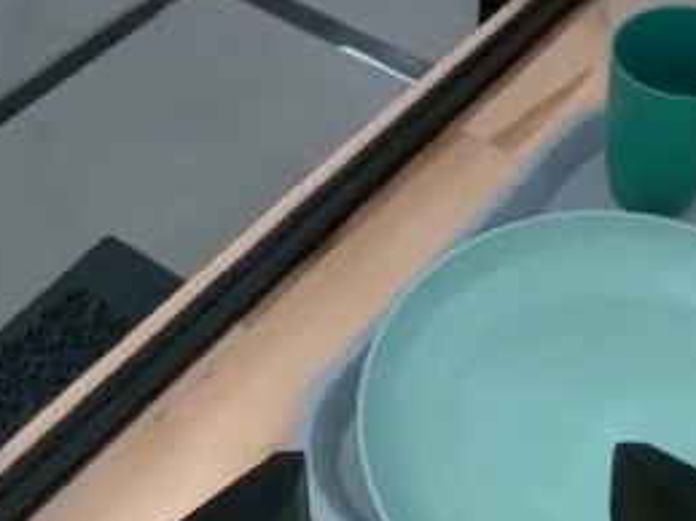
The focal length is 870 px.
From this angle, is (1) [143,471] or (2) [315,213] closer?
(1) [143,471]

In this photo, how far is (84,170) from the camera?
1.886 meters

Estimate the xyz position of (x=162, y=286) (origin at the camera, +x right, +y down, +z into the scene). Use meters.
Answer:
(-0.185, 0.027, 0.880)

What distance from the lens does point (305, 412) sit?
1.448 feet

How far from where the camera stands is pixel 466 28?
2.079 metres

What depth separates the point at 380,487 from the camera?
15.96 inches

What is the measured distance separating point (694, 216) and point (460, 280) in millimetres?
160

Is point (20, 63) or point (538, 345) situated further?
point (20, 63)

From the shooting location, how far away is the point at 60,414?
1.535 ft

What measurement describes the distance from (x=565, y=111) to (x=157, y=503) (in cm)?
36.8

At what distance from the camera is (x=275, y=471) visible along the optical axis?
0.317 feet

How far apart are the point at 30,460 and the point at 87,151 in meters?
1.564

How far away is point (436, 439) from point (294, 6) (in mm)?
1896

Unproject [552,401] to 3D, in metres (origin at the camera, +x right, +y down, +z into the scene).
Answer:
(0.107, 0.075, 0.450)

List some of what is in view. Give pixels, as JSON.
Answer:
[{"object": "plate", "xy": [624, 422]}, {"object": "cup", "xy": [681, 98]}]

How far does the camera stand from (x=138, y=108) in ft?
6.554

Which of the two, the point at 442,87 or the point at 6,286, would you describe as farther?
the point at 6,286

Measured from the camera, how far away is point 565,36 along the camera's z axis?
2.122 ft
